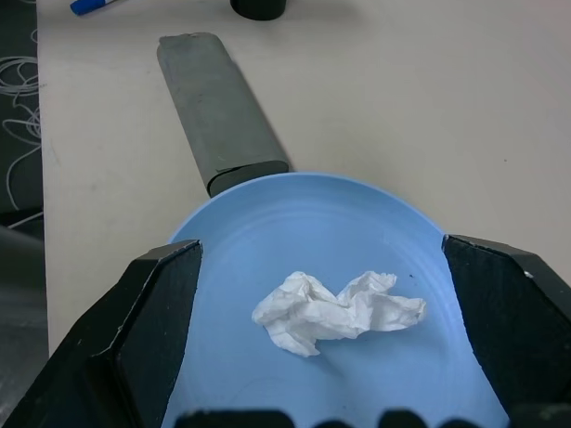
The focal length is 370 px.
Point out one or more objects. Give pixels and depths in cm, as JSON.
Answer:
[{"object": "crumpled white tissue", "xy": [335, 309], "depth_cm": 18.3}]

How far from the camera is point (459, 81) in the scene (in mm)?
354

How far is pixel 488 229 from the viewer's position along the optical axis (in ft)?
0.86

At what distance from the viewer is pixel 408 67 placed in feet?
1.16

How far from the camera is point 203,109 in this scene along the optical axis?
26.1 centimetres

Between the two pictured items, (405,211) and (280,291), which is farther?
(405,211)

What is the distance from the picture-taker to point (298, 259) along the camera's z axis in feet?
0.70

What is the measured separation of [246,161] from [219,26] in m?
0.18

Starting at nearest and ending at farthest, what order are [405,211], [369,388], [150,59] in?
1. [369,388]
2. [405,211]
3. [150,59]

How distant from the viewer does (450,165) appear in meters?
0.29

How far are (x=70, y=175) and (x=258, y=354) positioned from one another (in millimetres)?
167

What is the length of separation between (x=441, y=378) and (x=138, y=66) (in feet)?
1.00

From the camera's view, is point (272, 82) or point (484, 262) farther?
point (272, 82)

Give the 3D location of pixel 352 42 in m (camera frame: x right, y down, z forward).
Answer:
(0.066, -0.169, 0.360)

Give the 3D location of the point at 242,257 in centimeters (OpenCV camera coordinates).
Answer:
(-2.4, 2.5, 20.8)

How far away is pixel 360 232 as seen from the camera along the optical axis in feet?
0.76

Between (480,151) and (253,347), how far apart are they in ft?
0.80

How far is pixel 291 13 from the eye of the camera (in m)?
0.37
